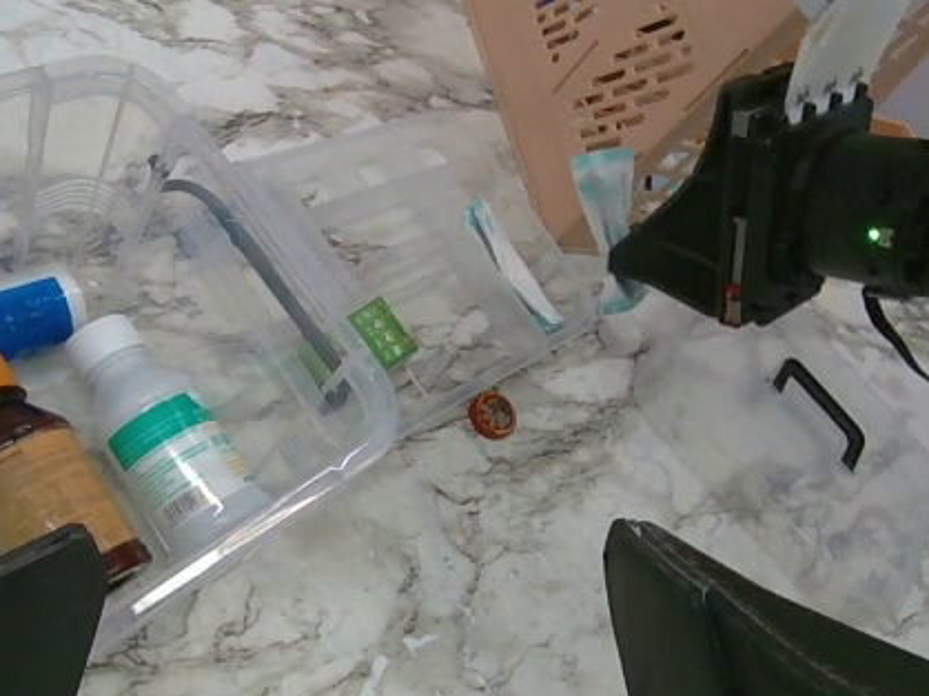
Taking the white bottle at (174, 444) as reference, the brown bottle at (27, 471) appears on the left side in the photo.
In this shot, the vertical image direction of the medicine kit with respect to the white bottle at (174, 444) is up.
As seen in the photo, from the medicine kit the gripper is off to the right.
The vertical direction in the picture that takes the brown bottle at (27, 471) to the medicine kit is up.
